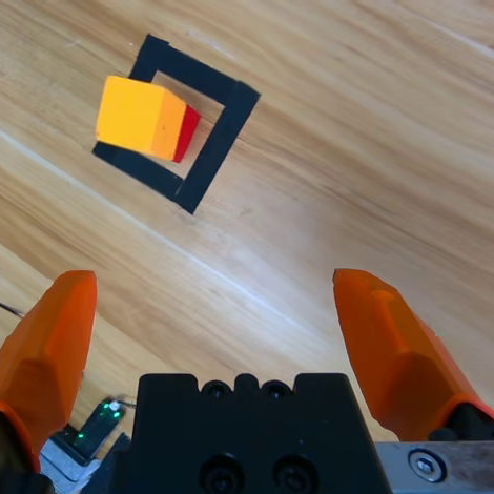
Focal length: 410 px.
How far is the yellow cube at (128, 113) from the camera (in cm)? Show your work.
Actual span ≈ 5.3 cm
Opposite edges: (99, 106), (181, 127)
Span in the image = √((181 − 99)² + (127 − 106)²) = 85 px
Depth = focal length × actual span ÷ span in the image = 410 × 5.3 ÷ 85 = 25.6 cm
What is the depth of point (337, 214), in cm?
29.3
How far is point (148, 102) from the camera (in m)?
0.238
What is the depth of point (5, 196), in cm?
37.3
